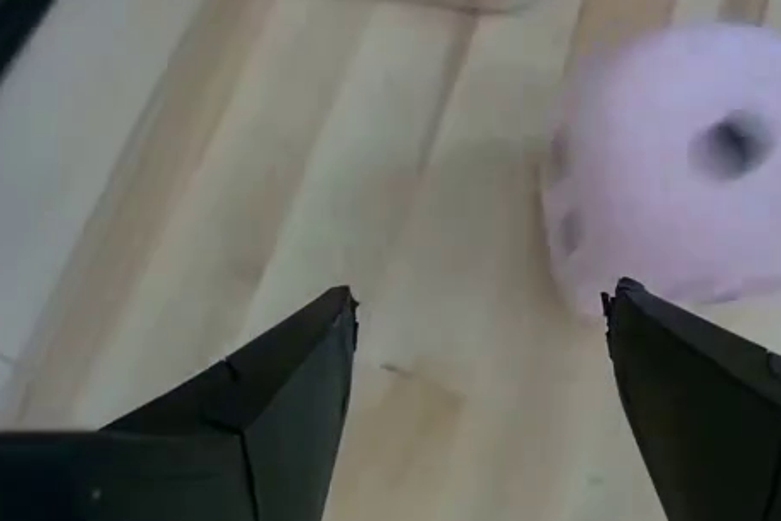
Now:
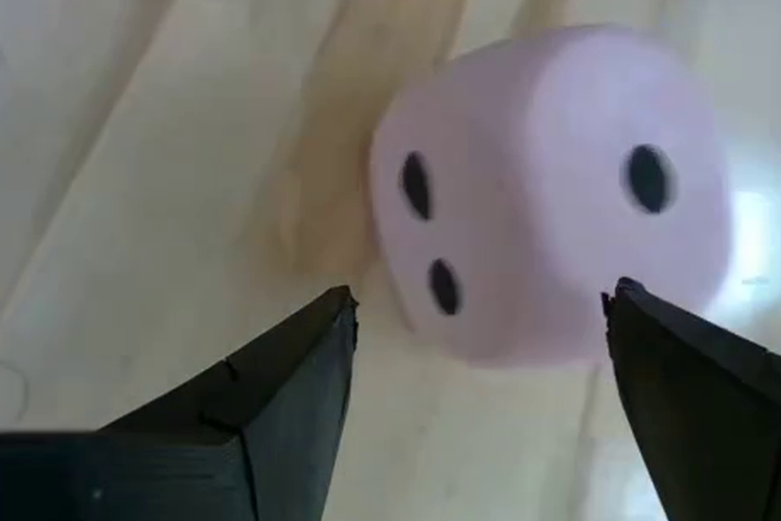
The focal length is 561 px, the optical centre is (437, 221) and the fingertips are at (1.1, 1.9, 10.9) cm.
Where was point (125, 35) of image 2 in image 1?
[452, 53]
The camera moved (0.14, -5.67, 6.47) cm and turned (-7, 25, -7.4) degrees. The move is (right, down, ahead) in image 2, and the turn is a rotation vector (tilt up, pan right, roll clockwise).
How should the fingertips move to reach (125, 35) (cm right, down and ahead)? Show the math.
Match in image 1: (452, 53)
Lens distortion: small
With the camera's turn undone = (452, 53) rotated by (7, -25, 7.4) degrees = (219, -57)
Parallax in x = 219 - 125 = 94 px
Pixels from centre = 219 - 437 = -218 px
Depth = (focal length × move right - pixels from centre × move ahead) / parallax = (561 × 0.14 - (-218) × 6.47) / 94 = (78.54 - (-1410.46)) / 94 = 1489 / 94 = 15.8 cm
Right of the camera = (x - centre x) × depth / focal length = (125 - 437) × 15.8 / 561 = -8.8 cm
Down from the camera = (y - centre y) × depth / focal length = (35 - 221) × 15.8 / 561 = -5.2 cm
From the fingertips = (right, down, depth) - fingertips = (-8.8, -5.2, 15.8) - (1.1, 1.9, 10.9) = (-9.9, -7.1, 4.9) cm
Between the fingers? no
